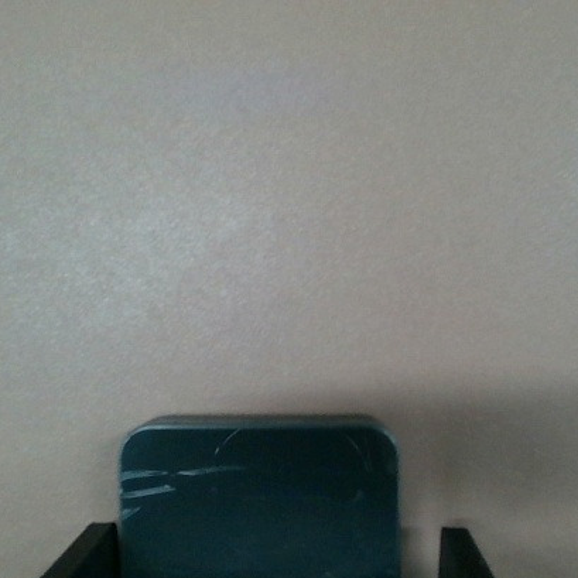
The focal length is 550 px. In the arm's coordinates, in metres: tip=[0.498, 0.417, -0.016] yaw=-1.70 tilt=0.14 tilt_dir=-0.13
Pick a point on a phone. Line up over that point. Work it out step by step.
Phone: pixel (262, 558)
Spot straight below the gripper: (284, 540)
Offset right in the image: about -0.004 m
Offset up in the image: about 0.002 m
Image right, in the arm's axes = (cos(yaw), sin(yaw)) = (cos(-1.70), sin(-1.70)) = (-0.129, -0.992)
Image up, in the arm's axes = (-sin(yaw), cos(yaw)) = (0.992, -0.129)
Move = offset right * image right + offset up * image up = -0.004 * (-0.129, -0.992) + 0.002 * (0.992, -0.129) = (0.003, 0.004) m
New position = tip + move = (0.498, 0.417) + (0.003, 0.004) = (0.501, 0.421) m
Length of the move = sqrt(0.003^2 + 0.004^2) = 0.005 m
Already lined up (within 0.02 m)? 0.005 < 0.02, so yes
